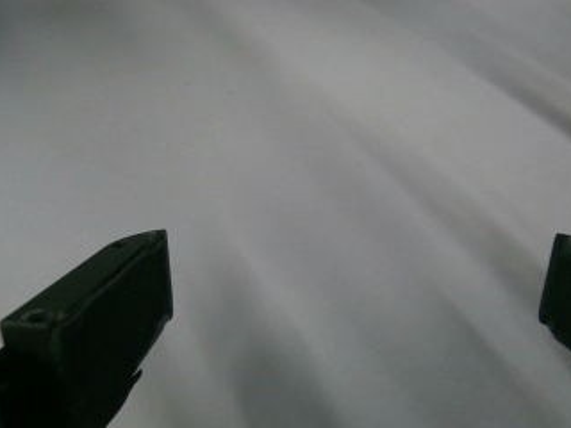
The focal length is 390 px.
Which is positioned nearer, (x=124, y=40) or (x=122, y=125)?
(x=122, y=125)

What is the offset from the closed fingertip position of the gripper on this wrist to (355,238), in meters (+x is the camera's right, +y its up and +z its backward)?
(0.007, -0.002, -0.021)

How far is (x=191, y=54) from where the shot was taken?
19.5 cm

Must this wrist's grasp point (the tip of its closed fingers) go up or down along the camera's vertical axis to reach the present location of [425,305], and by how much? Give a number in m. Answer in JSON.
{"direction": "down", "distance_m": 0.022}

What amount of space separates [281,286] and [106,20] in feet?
0.615

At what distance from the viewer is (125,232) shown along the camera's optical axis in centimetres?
14.5

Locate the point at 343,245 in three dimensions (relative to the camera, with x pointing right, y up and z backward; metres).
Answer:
(0.020, -0.011, -0.131)

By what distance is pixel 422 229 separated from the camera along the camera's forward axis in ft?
0.428

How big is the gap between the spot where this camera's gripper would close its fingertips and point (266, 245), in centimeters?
3.4

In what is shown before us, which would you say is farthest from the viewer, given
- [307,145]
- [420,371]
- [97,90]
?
[97,90]

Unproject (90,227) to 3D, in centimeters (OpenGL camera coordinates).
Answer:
(-7.1, -0.5, -14.8)

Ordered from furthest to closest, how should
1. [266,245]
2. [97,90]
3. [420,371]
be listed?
[97,90]
[266,245]
[420,371]

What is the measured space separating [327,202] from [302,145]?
2.9 centimetres

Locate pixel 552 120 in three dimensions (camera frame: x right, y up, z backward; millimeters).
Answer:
(108, 38, -148)

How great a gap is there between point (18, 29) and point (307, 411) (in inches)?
9.77

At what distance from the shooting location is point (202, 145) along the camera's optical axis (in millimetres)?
163

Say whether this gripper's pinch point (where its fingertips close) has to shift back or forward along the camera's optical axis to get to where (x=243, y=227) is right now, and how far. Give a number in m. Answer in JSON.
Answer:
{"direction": "forward", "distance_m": 0.028}

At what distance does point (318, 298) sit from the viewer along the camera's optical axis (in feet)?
0.402

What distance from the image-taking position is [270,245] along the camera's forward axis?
13.5 centimetres

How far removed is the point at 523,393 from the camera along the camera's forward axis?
0.101m

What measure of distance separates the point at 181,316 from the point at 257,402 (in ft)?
0.119

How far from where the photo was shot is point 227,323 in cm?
12.2

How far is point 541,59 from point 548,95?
0.077 ft

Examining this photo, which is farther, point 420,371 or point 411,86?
point 411,86

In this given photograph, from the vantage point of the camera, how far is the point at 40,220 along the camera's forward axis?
6.03 inches

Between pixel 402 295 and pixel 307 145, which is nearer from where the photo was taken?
pixel 402 295

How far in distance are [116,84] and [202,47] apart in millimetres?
45
